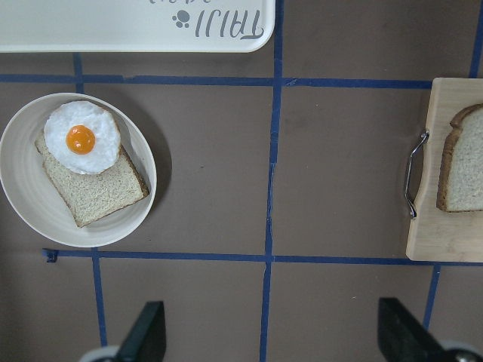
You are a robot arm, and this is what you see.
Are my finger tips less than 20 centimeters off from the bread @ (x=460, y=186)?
no
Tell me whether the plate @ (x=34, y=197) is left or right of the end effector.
Hmm, left.
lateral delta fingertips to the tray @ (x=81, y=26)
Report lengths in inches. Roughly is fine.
Something like 8 inches left.
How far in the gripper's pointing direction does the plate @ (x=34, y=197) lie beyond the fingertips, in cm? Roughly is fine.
The plate @ (x=34, y=197): 31 centimeters.
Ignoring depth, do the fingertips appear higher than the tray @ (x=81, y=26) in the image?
No.
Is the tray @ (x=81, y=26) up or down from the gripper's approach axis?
It's up in the gripper's frame.
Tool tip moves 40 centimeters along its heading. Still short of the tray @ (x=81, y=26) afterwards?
no
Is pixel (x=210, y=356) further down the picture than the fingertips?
Yes.
